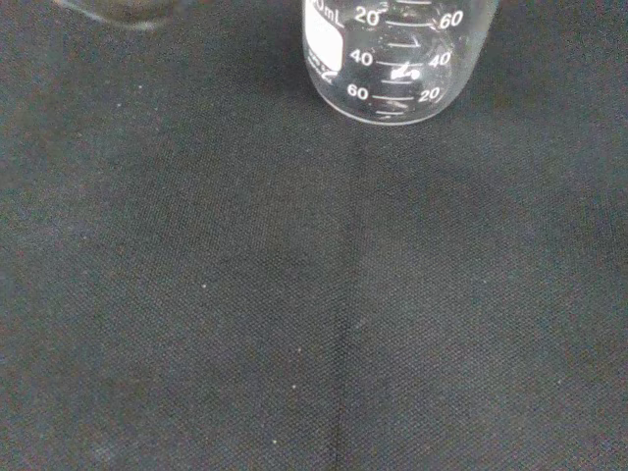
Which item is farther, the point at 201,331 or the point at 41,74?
the point at 41,74

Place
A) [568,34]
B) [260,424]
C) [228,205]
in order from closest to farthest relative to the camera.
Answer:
[260,424], [228,205], [568,34]

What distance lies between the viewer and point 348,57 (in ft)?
0.512

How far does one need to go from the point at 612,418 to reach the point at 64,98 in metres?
0.170

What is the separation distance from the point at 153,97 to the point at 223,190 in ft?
0.129

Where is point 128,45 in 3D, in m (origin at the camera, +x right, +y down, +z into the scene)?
(-0.059, -0.059, 0.188)

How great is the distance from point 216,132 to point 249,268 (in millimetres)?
45

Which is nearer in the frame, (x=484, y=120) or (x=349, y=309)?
(x=349, y=309)

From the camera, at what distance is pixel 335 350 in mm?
146

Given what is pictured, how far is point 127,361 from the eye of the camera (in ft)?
0.466

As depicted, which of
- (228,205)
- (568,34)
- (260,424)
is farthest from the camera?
(568,34)

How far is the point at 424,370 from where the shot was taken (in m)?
0.145

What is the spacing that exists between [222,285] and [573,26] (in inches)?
5.75

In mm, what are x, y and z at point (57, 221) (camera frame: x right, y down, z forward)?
(-68, -4, 159)

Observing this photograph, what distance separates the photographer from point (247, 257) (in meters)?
0.156

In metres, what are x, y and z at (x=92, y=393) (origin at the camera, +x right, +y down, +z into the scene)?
(-0.051, 0.036, 0.138)

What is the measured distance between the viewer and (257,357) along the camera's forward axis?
0.473 feet

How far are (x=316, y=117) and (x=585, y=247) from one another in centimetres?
8.4

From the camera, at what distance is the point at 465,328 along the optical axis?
15.0 cm

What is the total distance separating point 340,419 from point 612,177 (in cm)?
10.6

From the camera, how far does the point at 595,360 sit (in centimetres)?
14.8

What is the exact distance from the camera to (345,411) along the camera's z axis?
0.139 m

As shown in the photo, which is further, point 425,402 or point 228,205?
point 228,205
